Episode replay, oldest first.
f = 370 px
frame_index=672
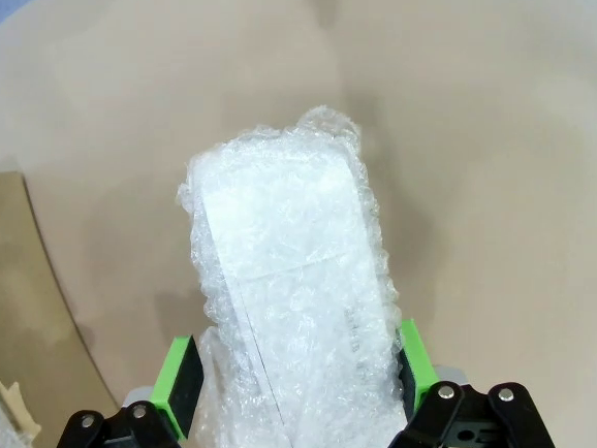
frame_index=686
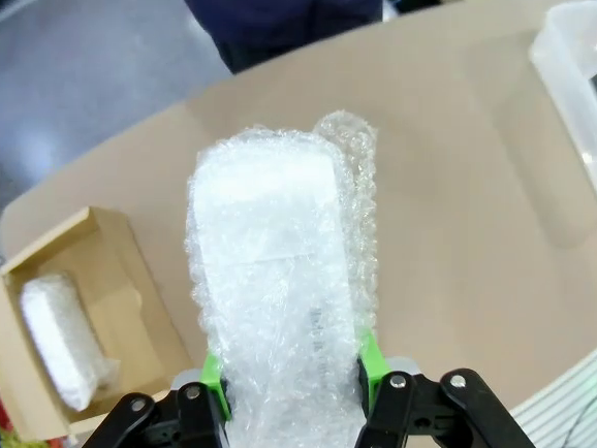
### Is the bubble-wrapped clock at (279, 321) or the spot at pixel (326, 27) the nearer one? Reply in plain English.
It's the bubble-wrapped clock at (279, 321).

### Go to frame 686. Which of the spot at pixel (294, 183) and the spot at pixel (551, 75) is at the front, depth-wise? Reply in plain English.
the spot at pixel (294, 183)

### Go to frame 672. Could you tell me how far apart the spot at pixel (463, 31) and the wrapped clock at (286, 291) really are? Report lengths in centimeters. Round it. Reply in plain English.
approx 17 centimeters

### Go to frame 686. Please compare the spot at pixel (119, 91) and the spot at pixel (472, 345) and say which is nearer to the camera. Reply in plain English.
The spot at pixel (472, 345) is nearer.

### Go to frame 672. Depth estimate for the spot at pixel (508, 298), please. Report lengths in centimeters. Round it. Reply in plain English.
The spot at pixel (508, 298) sits about 20 centimeters away.

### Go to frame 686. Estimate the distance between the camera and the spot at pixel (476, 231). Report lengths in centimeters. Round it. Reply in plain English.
The depth is 46 centimeters.

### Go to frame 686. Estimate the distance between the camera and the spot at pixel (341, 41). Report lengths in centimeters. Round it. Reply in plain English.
Depth: 49 centimeters.

